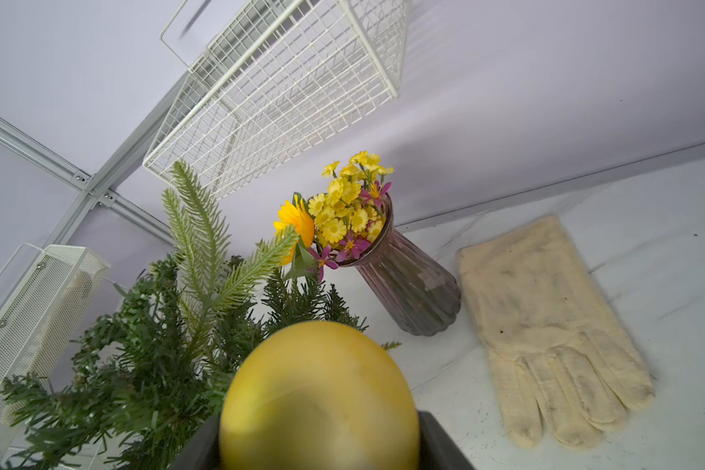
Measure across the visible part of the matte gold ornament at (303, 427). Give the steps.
True size ~ 5.3 cm
Edges: (220, 427), (418, 427)
Size in the image = 418 - 220 = 198 px
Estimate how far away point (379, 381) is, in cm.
8.1
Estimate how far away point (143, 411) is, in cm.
15.1
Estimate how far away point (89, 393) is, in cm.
14.6
